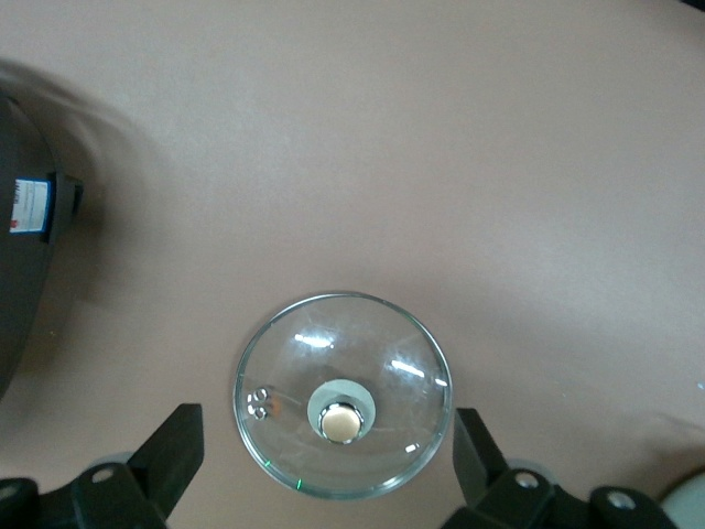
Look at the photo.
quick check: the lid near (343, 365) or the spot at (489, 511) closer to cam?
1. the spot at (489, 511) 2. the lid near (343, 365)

1

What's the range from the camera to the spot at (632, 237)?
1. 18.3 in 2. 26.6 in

1

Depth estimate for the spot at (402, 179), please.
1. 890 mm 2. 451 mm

2

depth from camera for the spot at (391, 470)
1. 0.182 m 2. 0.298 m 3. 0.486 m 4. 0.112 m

3

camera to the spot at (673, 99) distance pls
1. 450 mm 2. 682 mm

1

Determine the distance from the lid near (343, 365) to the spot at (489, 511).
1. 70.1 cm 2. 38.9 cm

2

